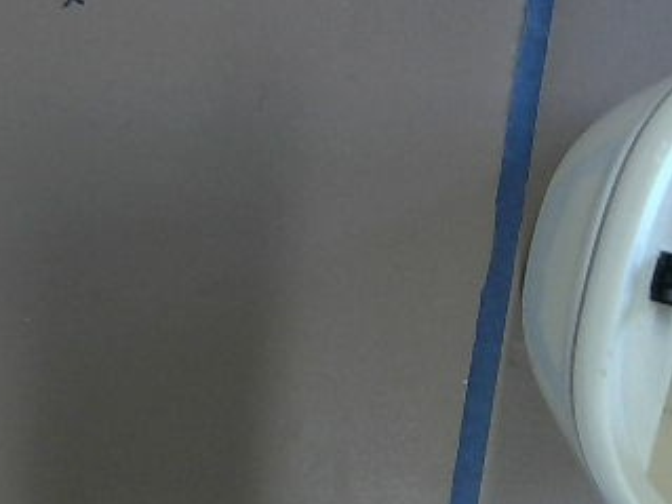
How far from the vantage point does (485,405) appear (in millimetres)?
359

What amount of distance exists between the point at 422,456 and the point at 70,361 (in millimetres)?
135

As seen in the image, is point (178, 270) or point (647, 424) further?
point (178, 270)

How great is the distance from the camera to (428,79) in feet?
1.151

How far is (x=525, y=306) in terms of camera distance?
33.0 cm

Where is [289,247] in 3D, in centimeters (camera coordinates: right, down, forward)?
(-1.7, -0.2, 35.8)

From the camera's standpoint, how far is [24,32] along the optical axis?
35.5 cm

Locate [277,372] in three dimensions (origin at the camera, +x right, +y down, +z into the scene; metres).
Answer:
(-0.022, 0.044, 0.361)

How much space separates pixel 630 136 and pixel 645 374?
5.5cm

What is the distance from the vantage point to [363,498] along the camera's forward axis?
1.191 feet

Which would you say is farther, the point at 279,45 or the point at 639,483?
the point at 279,45

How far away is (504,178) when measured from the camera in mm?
352

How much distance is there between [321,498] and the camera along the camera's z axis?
364 millimetres

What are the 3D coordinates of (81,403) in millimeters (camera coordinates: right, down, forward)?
(-95, 57, 365)

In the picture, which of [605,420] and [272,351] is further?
[272,351]

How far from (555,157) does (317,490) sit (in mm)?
151

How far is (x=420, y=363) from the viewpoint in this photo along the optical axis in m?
0.359

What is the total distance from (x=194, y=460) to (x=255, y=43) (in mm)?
156

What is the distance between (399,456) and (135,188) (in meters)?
0.138

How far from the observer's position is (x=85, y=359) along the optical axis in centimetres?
36.4

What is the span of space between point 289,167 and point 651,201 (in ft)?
0.543
